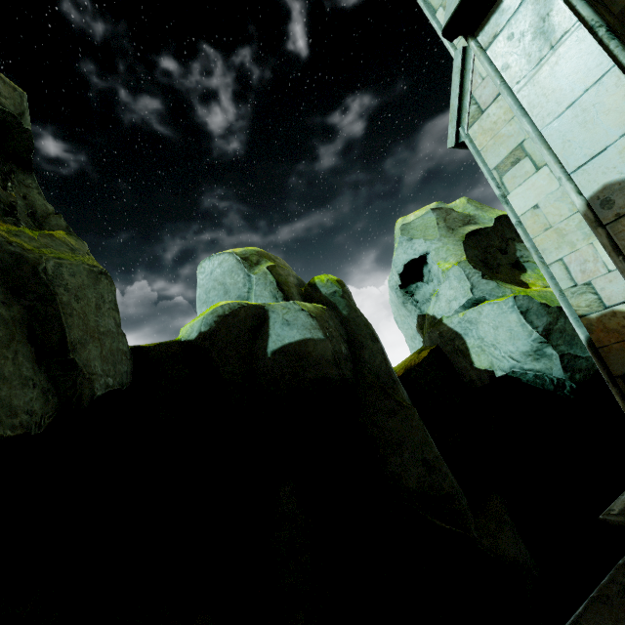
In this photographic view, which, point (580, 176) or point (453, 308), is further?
point (453, 308)

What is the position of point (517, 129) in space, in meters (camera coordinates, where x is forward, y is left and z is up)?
(4.48, -2.93, 2.62)

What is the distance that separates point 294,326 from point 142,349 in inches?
88.4

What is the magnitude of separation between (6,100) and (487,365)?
768cm

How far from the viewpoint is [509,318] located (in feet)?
18.2

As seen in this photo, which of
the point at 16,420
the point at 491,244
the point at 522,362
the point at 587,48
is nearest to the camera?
the point at 16,420

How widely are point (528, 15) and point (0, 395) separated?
226 inches

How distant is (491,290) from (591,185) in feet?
11.4

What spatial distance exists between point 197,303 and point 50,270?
3.76 m

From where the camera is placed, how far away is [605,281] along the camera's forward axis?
3.90 m

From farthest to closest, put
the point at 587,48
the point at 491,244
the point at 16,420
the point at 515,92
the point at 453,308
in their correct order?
the point at 491,244 → the point at 453,308 → the point at 515,92 → the point at 587,48 → the point at 16,420

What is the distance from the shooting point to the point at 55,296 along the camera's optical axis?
10.0 feet

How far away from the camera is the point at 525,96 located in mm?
3131

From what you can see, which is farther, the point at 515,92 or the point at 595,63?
the point at 515,92

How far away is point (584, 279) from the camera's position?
409 cm

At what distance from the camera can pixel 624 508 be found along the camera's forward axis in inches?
139

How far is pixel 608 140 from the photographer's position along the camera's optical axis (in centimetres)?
265

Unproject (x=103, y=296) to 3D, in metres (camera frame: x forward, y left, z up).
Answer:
(3.80, 2.55, 0.20)

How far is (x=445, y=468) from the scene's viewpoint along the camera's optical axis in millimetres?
4672

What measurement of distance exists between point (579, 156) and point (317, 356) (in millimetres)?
3635

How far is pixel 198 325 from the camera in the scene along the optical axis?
4.94m

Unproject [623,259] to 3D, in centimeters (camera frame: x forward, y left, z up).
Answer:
(269, -267, 46)

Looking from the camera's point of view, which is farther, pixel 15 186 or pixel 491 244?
pixel 491 244
